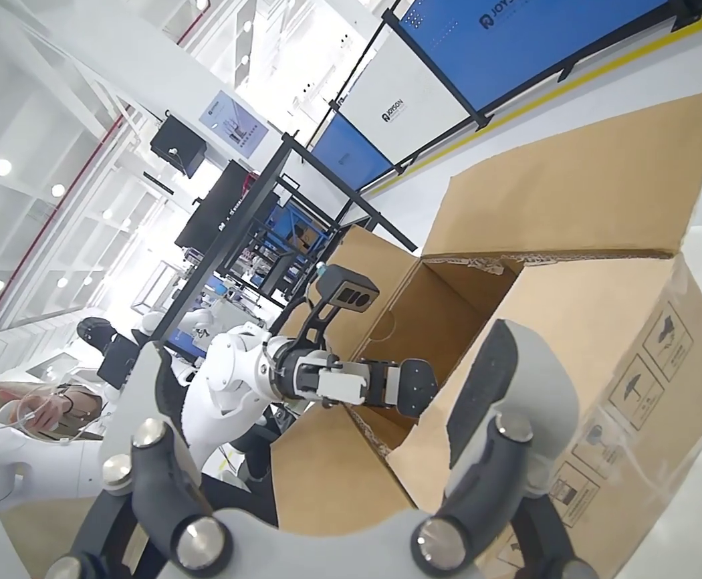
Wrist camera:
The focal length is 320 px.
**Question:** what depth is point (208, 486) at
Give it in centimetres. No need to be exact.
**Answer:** Maybe 89 centimeters.

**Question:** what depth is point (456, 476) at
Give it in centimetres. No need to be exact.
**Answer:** Maybe 7 centimeters.

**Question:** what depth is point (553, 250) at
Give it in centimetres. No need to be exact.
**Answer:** Maybe 27 centimeters.

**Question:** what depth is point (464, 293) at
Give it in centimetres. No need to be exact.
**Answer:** Maybe 48 centimeters.

